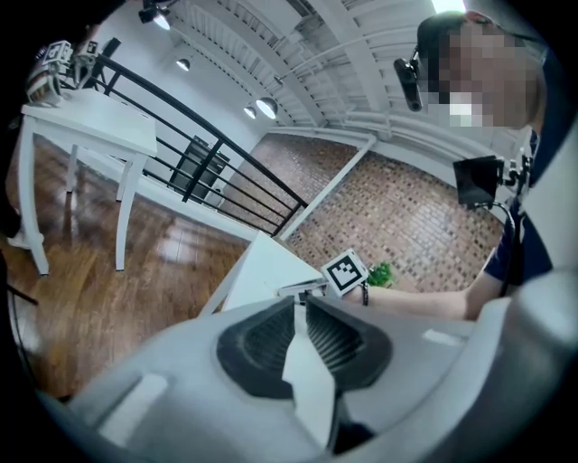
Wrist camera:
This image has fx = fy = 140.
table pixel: (258, 270)
